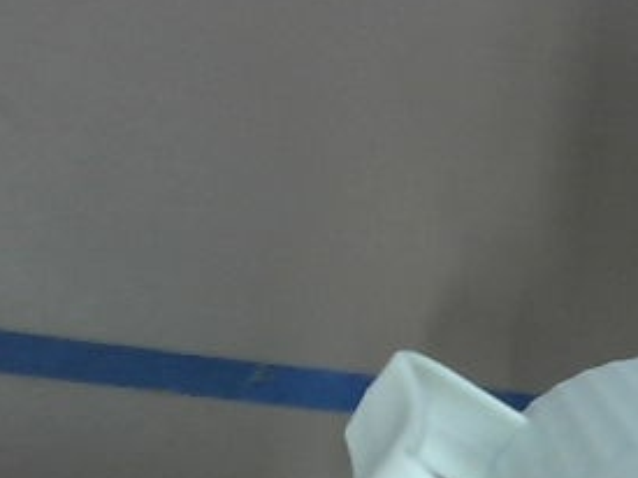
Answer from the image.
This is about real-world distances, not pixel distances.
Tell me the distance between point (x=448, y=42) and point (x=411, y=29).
around 10mm
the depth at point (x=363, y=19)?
around 261mm
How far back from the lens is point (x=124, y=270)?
around 257mm
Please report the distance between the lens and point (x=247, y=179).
around 259mm
